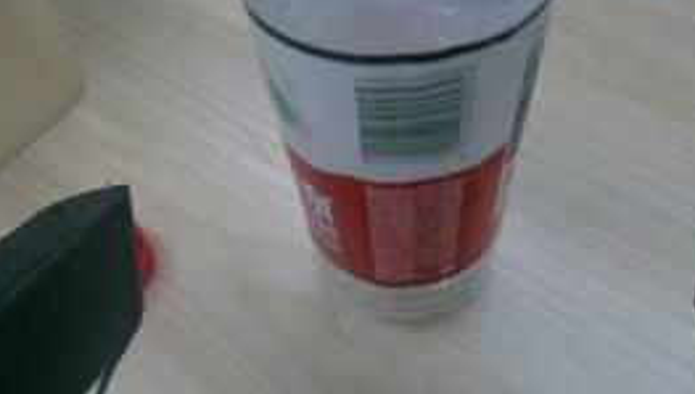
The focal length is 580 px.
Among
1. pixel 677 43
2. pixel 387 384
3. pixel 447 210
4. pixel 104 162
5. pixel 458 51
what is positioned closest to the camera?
pixel 458 51

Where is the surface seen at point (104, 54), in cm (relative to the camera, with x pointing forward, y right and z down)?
(28.4, -12.0, -7.1)

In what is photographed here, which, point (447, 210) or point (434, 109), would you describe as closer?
point (434, 109)

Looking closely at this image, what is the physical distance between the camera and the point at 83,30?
0.29 m

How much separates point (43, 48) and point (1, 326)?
21.2cm

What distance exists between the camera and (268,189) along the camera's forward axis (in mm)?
234

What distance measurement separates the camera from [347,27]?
94 millimetres

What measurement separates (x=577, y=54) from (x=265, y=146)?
154 millimetres

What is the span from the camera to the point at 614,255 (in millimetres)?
210

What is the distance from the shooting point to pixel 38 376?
67 mm

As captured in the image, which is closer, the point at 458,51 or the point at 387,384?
the point at 458,51

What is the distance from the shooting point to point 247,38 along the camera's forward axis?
28.5 centimetres

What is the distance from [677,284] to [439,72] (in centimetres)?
15.5

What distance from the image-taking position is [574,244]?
213mm

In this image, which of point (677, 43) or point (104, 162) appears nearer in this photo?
point (104, 162)

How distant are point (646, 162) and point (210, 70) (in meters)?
0.20

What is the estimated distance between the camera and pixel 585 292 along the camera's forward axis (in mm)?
203

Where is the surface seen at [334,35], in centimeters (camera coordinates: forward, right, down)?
(9.5, -0.2, -2.7)

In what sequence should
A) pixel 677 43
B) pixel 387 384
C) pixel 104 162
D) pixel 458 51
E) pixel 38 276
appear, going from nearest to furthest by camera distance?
pixel 38 276, pixel 458 51, pixel 387 384, pixel 104 162, pixel 677 43

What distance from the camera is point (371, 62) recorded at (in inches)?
3.81

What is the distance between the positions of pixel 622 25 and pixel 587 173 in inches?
3.85

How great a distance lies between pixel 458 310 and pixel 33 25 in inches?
7.82

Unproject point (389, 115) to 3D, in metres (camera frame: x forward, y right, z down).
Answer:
(0.108, 0.008, -0.016)
